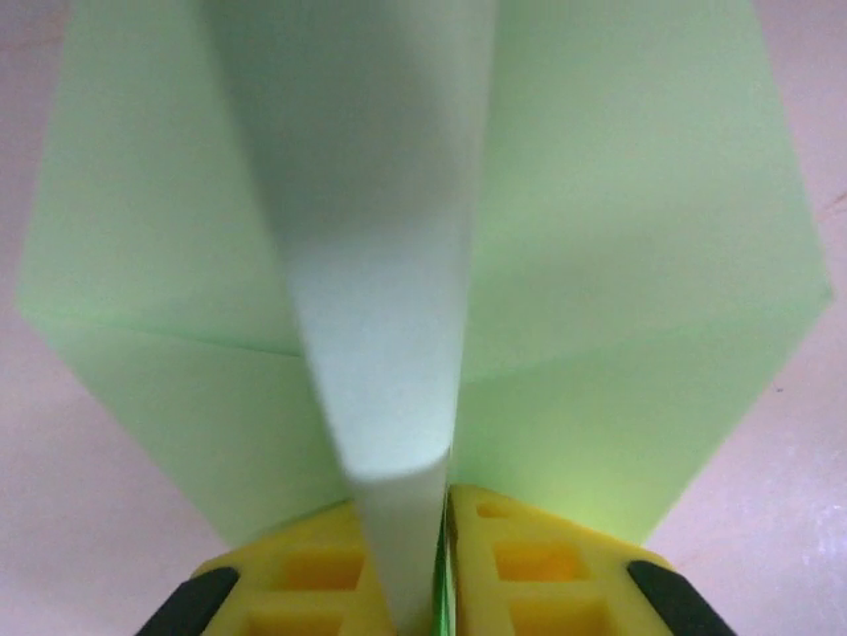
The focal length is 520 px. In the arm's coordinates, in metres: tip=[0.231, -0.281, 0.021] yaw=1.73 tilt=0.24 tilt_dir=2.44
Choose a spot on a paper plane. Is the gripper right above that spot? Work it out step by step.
Paper plane: at (635, 265)
Spot straight below the gripper: (427, 492)
Error right in the picture ≈ 0.037 m
Error up in the picture ≈ 0.043 m
Picture right, in the arm's axes = (cos(yaw), sin(yaw)) = (cos(1.73), sin(1.73)) = (-0.159, 0.987)
Picture up, in the arm's axes = (-sin(yaw), cos(yaw)) = (-0.987, -0.159)
Move = error right · picture right + error up · picture up = 0.037 · (-0.159, 0.987) + 0.043 · (-0.987, -0.159) = (-0.048, 0.030) m
New position = tip + move = (0.231, -0.281) + (-0.048, 0.030) = (0.183, -0.251) m
Length of the move = √((-0.048)² + 0.030²) = 0.057 m
Lined up (within 0.02 m)? 0.057 ≥ 0.02, so no
